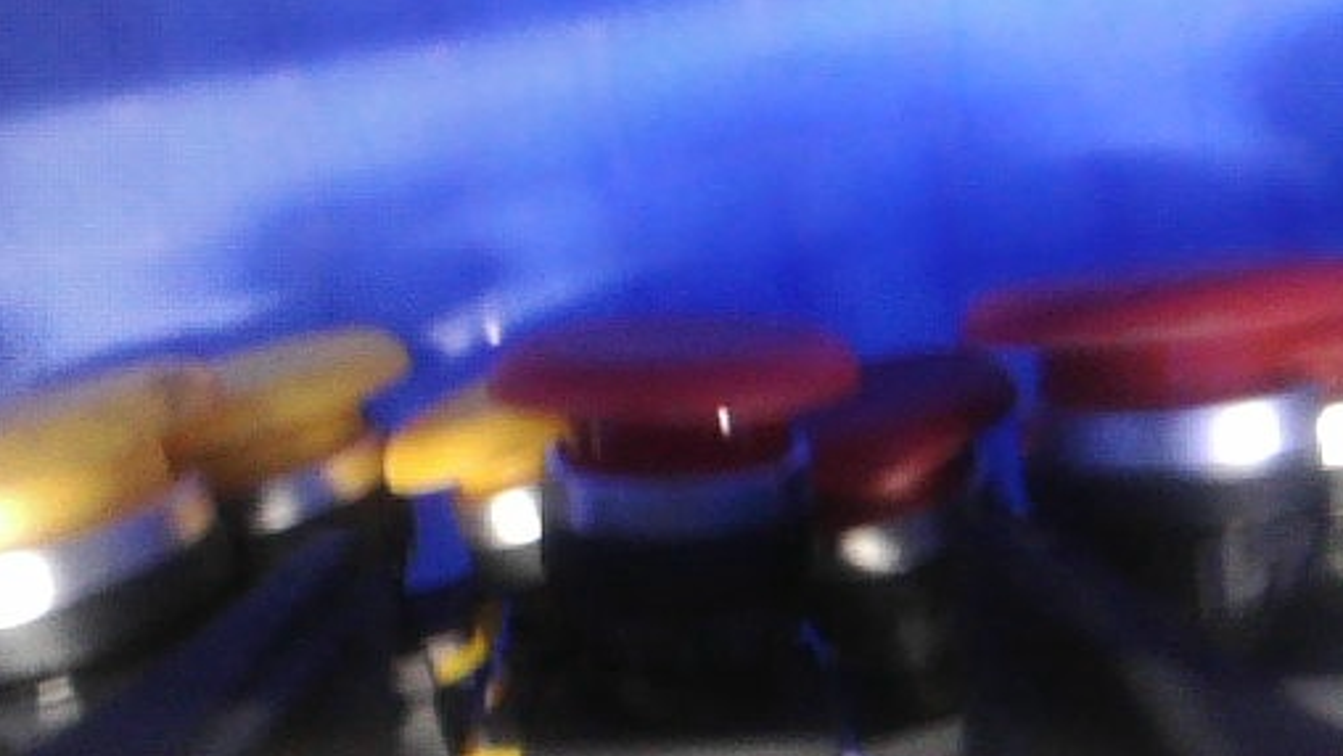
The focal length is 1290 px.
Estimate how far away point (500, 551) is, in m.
0.157
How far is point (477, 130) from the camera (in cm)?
17.9
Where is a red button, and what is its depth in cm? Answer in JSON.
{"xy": [892, 448], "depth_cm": 14.6}
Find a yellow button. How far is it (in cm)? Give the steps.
Pixel: (479, 448)
Endpoints: (472, 495), (476, 387)
Size in the image = √((476 - 472)² + (495 - 387)²) = 108 px
Real size ≈ 1.3 cm
Depth = focal length · real size / size in the image = 1290 · 1.3 / 108 = 15.5 cm
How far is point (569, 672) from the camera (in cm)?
13.5
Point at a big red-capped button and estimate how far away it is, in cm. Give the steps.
Pixel: (656, 395)
Endpoints: (498, 396), (842, 396)
Size in the image = 842 - 498 = 344 px
Real size ≈ 3.4 cm
Depth = focal length · real size / size in the image = 1290 · 3.4 / 344 = 12.8 cm
